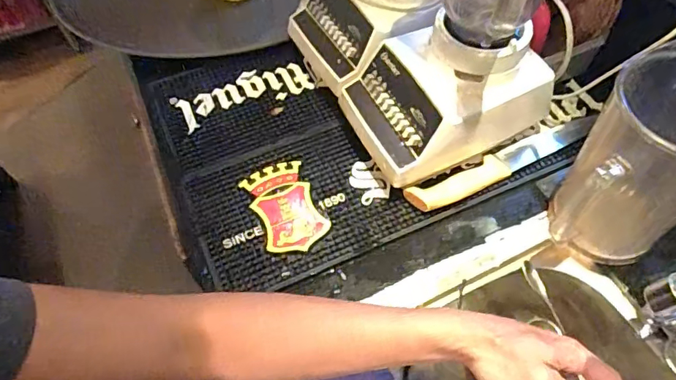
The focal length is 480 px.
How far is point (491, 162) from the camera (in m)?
0.588
